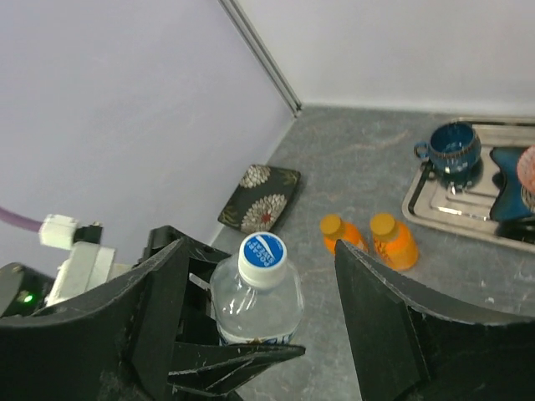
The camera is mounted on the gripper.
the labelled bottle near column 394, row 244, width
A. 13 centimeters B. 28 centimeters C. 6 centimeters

C

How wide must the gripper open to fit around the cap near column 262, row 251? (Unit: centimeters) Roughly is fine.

3 centimeters

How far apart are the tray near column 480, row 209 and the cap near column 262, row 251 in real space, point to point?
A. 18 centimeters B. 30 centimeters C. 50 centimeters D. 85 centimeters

C

